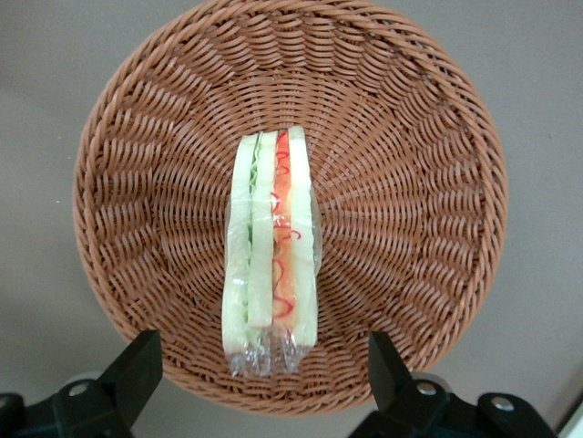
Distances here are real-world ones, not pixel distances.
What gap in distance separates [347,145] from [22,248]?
288mm

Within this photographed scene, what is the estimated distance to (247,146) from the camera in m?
0.229

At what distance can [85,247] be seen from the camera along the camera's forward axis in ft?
0.807

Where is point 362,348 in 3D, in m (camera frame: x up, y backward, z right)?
(-0.099, -0.281, 0.054)

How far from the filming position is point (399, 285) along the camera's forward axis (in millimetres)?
285

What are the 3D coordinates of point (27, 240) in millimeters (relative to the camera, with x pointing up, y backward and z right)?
(-14, -301, -228)

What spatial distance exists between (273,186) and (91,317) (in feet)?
0.739

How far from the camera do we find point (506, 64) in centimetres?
26.8

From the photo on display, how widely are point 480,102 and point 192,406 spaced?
0.341m

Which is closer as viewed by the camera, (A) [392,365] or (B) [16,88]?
(A) [392,365]

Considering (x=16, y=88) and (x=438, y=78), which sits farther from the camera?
(x=16, y=88)

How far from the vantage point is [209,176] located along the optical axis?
0.271 metres

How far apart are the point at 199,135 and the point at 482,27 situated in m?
0.228

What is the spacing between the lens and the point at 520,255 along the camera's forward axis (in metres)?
0.295

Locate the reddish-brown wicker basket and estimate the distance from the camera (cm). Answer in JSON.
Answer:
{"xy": [411, 155], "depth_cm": 26.8}

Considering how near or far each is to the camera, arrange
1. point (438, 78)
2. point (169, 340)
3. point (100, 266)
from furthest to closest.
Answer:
point (169, 340)
point (100, 266)
point (438, 78)

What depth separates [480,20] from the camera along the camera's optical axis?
0.263 m

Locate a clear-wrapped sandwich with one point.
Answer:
(271,251)

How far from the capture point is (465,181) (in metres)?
0.241
